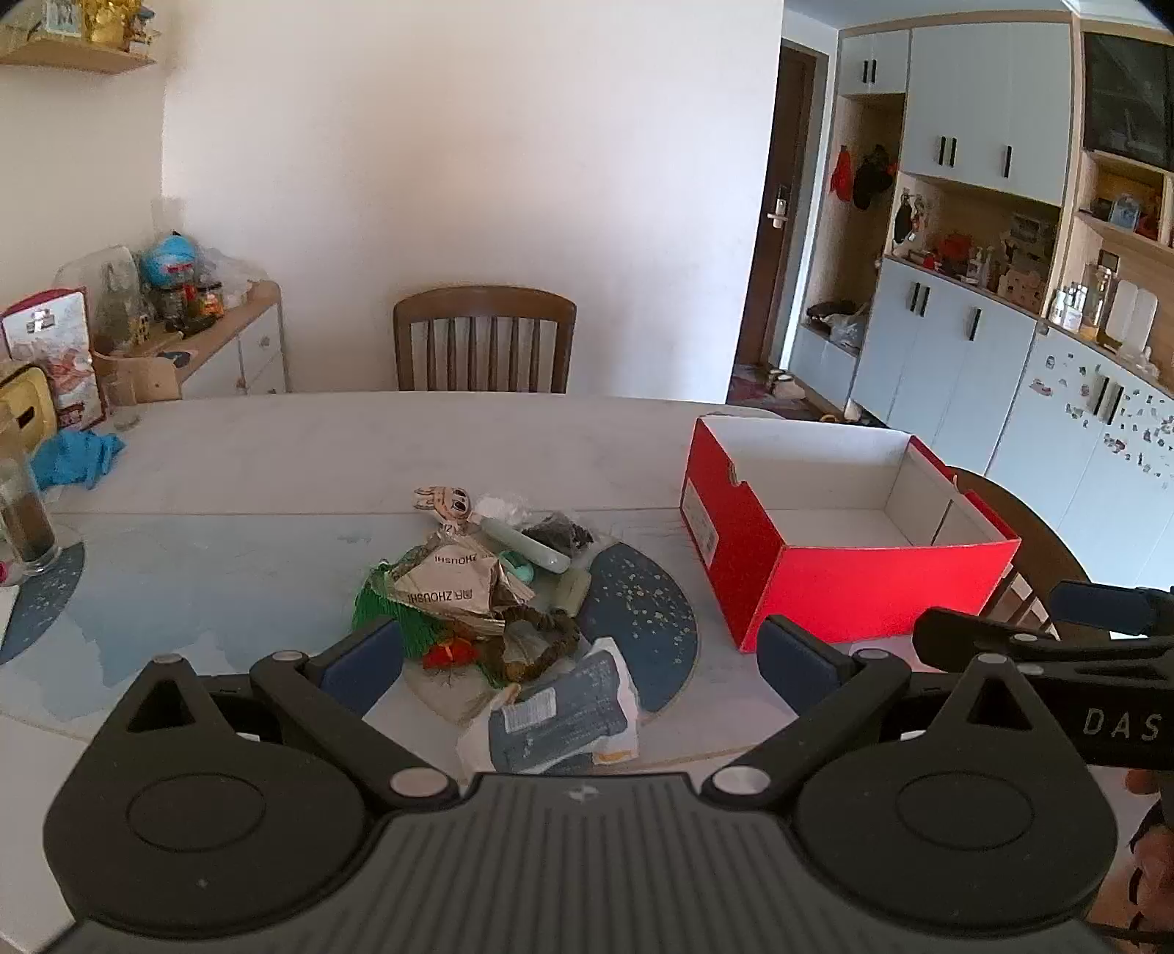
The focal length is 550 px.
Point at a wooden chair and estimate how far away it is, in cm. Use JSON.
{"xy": [484, 337], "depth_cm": 134.6}
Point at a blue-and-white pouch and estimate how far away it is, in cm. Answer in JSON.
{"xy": [564, 712], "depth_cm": 29.5}
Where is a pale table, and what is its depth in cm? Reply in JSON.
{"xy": [293, 454], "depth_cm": 59.6}
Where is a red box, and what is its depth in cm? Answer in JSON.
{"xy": [866, 587], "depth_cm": 38.2}
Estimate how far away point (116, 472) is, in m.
0.516
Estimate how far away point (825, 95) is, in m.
2.328
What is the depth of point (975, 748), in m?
0.055
